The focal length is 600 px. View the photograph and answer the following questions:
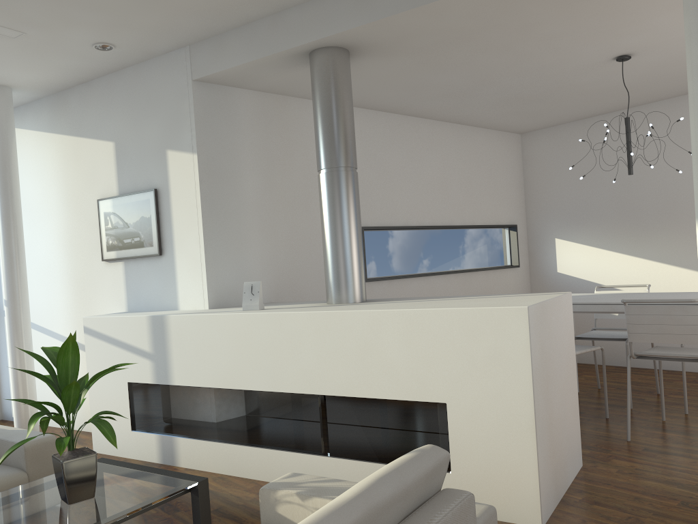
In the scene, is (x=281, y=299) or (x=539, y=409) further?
(x=281, y=299)

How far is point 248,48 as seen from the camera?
3.32 metres

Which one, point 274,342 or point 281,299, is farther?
point 281,299

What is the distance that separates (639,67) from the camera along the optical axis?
3.93 m

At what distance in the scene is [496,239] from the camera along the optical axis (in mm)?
5701

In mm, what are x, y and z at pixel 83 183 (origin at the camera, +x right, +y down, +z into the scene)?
(-1828, -646, 4160)

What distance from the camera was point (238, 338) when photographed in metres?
3.06

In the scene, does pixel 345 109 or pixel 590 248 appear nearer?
pixel 345 109

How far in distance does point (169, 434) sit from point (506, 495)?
1.93 m

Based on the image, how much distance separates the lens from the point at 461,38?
10.5 ft

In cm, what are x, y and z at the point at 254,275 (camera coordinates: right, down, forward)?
(-60, -1, 381)

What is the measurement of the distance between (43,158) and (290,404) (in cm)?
285

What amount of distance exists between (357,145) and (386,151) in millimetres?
298

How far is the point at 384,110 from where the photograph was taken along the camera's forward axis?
4.58 metres

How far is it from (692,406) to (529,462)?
83.8 inches

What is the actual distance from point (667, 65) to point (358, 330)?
290cm

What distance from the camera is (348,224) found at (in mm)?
3200

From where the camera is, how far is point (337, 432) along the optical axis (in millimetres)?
2775

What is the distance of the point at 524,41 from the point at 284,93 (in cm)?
153

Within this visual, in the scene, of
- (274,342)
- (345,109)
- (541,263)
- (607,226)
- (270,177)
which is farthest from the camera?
(541,263)

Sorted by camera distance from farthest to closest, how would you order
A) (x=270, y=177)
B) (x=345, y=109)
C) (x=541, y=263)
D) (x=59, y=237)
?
(x=541, y=263), (x=59, y=237), (x=270, y=177), (x=345, y=109)

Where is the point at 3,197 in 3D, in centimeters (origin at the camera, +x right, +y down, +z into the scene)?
(-230, -53, 402)

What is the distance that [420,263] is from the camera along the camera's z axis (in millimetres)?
4980
